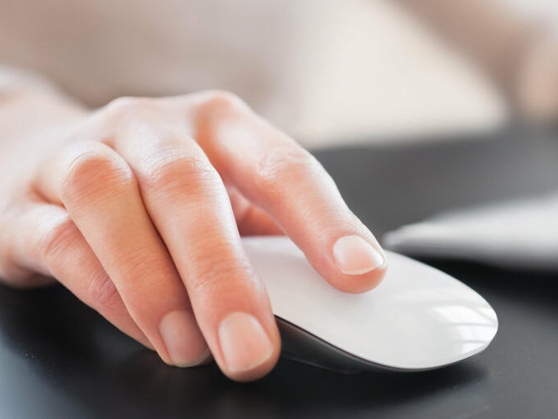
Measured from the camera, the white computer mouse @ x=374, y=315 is 28 centimeters away.
